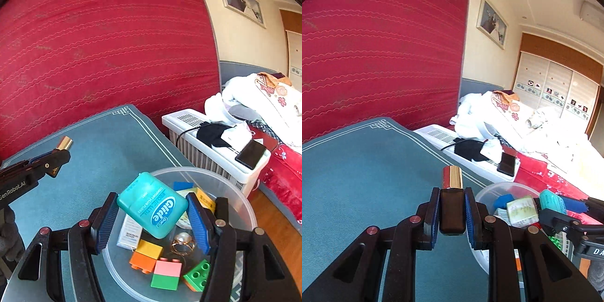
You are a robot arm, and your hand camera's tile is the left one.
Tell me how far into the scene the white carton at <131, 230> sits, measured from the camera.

0.161 m.

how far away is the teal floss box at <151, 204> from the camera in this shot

0.103 m.

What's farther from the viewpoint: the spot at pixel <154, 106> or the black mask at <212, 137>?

The spot at pixel <154, 106>.

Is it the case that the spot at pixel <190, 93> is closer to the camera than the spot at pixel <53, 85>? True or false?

False.

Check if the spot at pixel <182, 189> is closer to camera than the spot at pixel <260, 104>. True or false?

True.

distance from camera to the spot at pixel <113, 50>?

0.564 m.

